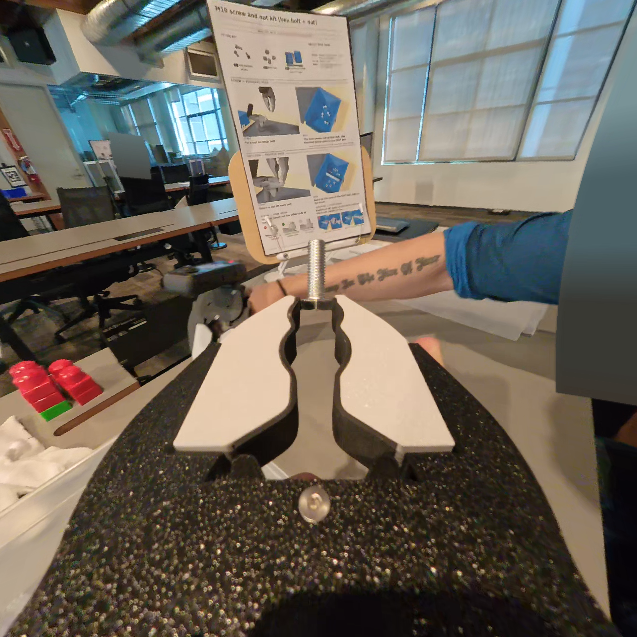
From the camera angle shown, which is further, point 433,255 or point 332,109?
point 332,109

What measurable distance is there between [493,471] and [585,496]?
0.359 m

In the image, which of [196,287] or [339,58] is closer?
[196,287]

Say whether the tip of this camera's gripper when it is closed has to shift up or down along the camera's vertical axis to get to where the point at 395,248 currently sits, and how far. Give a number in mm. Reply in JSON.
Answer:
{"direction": "up", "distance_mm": 104}

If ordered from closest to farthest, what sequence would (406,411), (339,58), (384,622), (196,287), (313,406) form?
(384,622), (406,411), (196,287), (313,406), (339,58)

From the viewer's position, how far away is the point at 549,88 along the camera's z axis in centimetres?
361.5

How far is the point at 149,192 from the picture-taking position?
2.933 meters

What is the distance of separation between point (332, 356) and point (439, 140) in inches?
220.03

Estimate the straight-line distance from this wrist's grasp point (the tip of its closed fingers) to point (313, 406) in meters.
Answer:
0.287

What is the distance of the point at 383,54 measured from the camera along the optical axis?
4.499 metres

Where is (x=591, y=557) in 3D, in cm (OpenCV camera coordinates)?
(24.3, 21.3, 23.8)

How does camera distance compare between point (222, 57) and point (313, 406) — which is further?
point (222, 57)

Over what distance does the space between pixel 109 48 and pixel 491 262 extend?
24.176 ft

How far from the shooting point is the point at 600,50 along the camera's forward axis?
3.240 metres

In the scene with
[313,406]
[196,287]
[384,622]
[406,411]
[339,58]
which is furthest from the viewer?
[339,58]

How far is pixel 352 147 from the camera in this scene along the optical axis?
627mm

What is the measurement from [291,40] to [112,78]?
22.955ft

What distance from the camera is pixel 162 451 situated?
0.061 meters

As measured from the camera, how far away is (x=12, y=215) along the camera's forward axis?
6.139 ft

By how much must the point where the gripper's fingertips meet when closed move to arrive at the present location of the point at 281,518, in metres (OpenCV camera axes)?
(-0.006, 0.045, -0.096)

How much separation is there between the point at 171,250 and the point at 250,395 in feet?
6.068

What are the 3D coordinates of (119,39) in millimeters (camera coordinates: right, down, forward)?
(-3283, -4597, 4411)

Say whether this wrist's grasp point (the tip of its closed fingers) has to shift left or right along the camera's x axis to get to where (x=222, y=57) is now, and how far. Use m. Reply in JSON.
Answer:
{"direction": "left", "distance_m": 0.173}

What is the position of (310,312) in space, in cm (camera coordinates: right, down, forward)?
(-1.9, -1.5, 61.9)

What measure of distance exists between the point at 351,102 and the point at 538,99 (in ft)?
16.501

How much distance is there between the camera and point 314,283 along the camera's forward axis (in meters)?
0.137

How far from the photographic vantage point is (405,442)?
0.063 meters
